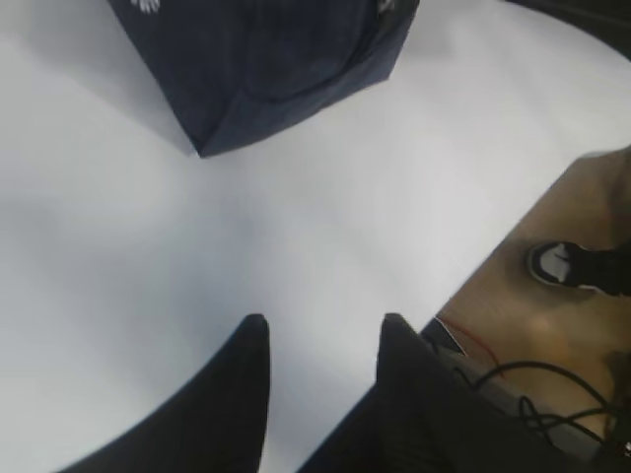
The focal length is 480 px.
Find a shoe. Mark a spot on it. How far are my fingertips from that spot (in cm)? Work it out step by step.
Where the fingertips would meet: pixel (325, 348), depth ≈ 12.0 cm
Shoe: pixel (557, 263), depth ≈ 118.7 cm
Forward = object depth - fingertip depth = 118.7 - 12.0 = 106.7 cm
Right of the fingertips ≈ 58.4 cm
Down from the fingertips ≈ 7.2 cm
Total distance = √(forward² + right² + down²) = √(106.7² + 58.4² + 7.2²) = 121.8 cm
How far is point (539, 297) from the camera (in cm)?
123.3
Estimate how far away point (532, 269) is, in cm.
119.6
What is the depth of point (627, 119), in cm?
37.3
